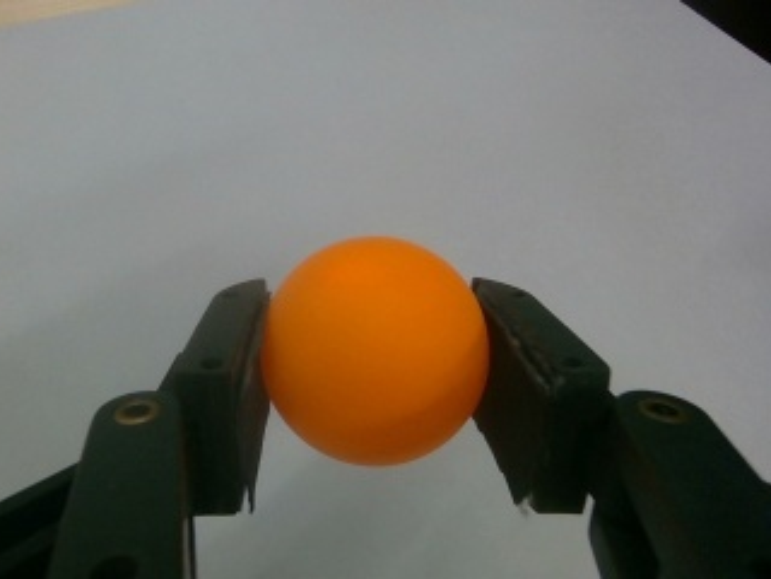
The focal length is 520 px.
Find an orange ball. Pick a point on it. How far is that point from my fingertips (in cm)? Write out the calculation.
Where the fingertips would meet: at (365, 319), depth ≈ 11.2 cm
Orange ball: at (377, 331), depth ≈ 7.1 cm
Forward = object depth − fingertip depth = 7.1 − 11.2 = -4.1 cm
Right of the fingertips ≈ -0.2 cm
Down from the fingertips ≈ -0.1 cm
Distance = √(forward² + right² + down²) = √((-4.1)² + (-0.2)² + (-0.1)²) = 4.1 cm
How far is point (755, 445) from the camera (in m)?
0.221
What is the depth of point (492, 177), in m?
0.275
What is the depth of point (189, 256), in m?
0.211
